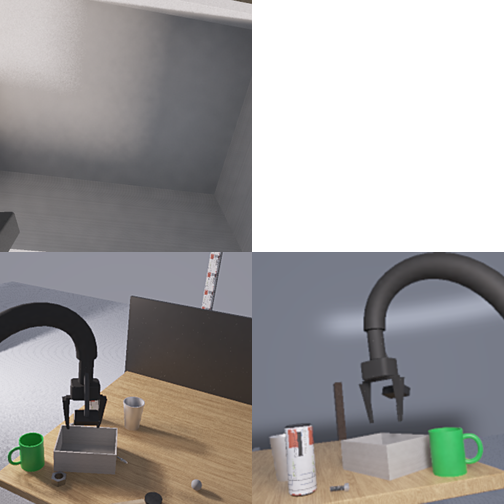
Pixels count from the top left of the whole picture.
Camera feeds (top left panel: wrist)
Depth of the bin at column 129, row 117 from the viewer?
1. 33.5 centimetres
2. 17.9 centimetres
2
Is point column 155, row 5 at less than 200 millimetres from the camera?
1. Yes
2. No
1
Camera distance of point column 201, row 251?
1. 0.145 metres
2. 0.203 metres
1
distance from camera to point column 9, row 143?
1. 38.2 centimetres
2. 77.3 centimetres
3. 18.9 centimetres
3
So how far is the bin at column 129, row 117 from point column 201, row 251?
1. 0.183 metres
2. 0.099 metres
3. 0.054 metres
2
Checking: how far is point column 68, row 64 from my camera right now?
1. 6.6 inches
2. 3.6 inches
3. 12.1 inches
1
